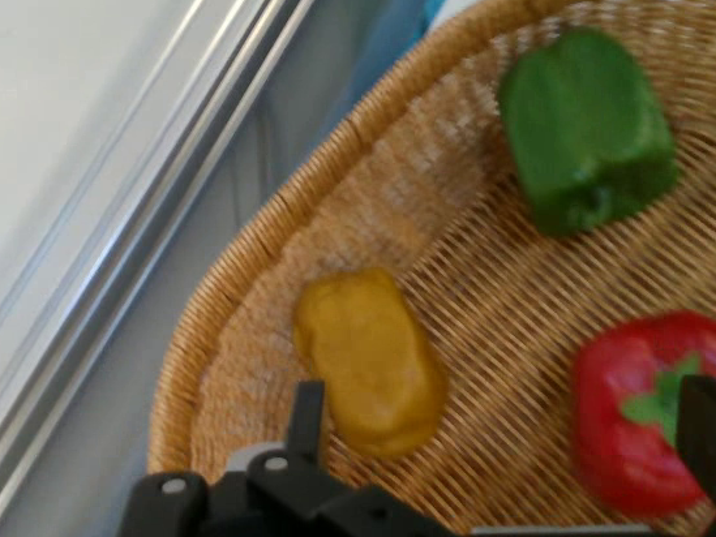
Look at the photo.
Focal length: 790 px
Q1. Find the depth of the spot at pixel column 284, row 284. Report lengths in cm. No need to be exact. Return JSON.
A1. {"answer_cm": 37}

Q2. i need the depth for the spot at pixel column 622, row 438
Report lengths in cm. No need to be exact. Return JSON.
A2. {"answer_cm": 29}

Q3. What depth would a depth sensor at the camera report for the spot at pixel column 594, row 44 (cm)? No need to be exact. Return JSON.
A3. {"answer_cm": 34}

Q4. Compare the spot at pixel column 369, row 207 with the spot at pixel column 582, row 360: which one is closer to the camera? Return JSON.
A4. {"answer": "spot at pixel column 582, row 360"}

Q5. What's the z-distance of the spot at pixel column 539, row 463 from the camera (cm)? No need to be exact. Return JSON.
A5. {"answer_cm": 35}

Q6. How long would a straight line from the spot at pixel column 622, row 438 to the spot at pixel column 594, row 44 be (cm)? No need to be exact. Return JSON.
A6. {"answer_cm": 17}

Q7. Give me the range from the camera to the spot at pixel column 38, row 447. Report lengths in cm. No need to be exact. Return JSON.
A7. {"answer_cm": 50}

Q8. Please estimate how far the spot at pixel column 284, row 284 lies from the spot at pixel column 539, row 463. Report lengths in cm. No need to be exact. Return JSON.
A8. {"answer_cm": 14}

